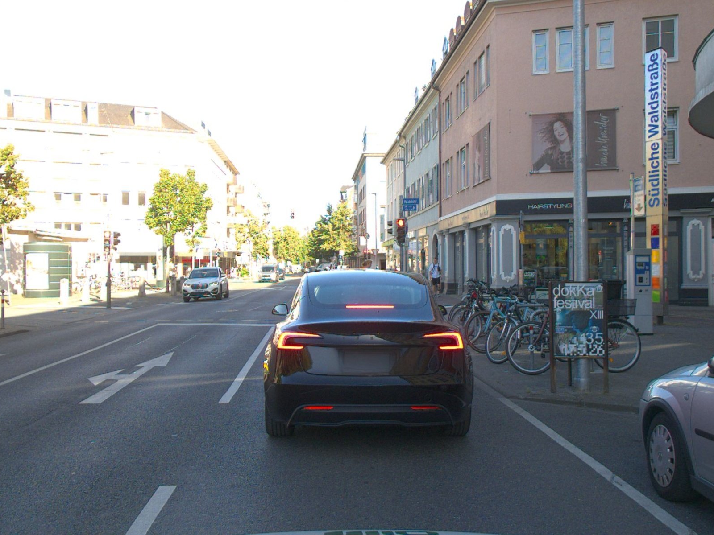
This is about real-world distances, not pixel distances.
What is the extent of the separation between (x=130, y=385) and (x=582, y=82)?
6591 mm

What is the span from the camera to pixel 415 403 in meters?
5.65

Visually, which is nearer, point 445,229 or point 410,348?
point 410,348

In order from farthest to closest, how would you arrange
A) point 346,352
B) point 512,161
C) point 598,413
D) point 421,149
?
point 421,149 > point 512,161 > point 598,413 > point 346,352

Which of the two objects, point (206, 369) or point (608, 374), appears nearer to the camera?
point (608, 374)

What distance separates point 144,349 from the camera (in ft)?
43.9

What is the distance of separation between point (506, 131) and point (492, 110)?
1.34m

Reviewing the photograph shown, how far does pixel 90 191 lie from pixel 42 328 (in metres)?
63.7

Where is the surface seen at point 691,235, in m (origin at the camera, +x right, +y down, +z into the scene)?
(11.71, -1.08, 25.42)

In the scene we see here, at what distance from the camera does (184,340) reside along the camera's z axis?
49.0 feet

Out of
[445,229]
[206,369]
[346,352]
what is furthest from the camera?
[445,229]

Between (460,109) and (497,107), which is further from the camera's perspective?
(460,109)

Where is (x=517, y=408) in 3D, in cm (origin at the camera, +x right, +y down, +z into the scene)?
(170, 143, 769)

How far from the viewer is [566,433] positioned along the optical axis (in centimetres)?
662

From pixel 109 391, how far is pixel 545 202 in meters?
21.1

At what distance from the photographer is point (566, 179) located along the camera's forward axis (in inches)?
1054

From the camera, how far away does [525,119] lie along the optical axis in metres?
27.2

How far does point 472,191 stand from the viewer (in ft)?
105

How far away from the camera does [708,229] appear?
1000 inches

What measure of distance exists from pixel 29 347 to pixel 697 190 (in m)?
21.9

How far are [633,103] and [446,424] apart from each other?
23322 mm

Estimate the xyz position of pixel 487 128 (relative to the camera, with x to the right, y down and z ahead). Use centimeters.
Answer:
(523, -535, 2908)

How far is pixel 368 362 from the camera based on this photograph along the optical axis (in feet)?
18.7
